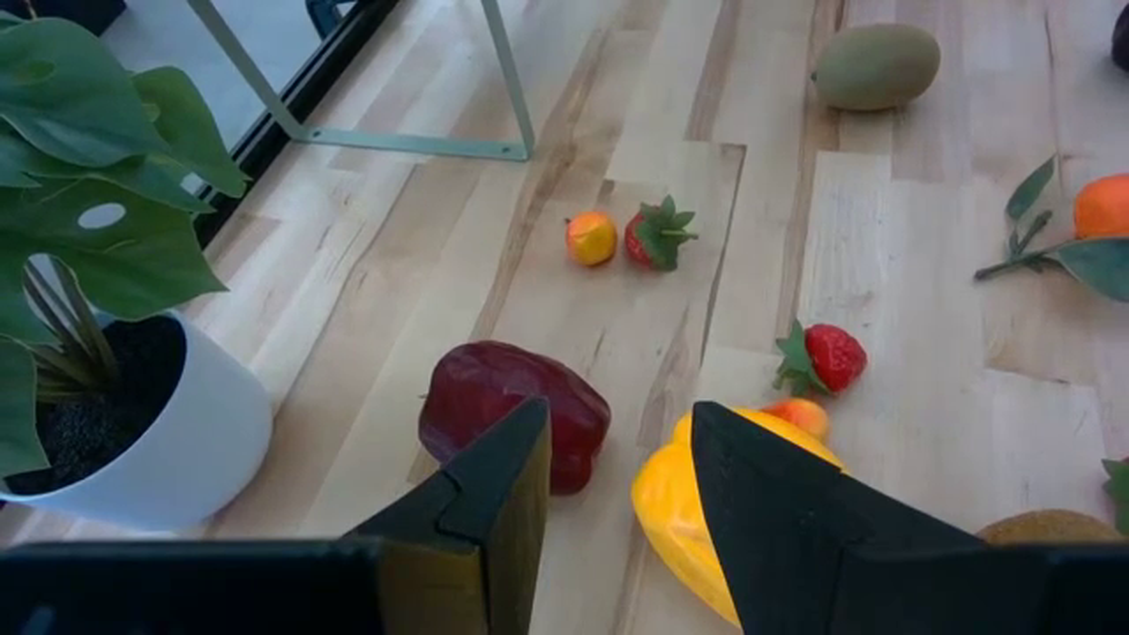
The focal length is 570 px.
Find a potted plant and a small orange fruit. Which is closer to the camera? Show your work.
Potted plant: pixel (134, 411), depth ≈ 25.0 cm
Small orange fruit: pixel (590, 239), depth ≈ 32.7 cm
Depths: 25.0 < 32.7
Answer: potted plant
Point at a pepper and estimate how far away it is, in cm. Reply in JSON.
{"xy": [487, 373], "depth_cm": 24.4}
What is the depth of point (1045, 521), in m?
0.212
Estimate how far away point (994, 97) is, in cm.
36.2
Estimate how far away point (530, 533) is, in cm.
8.2
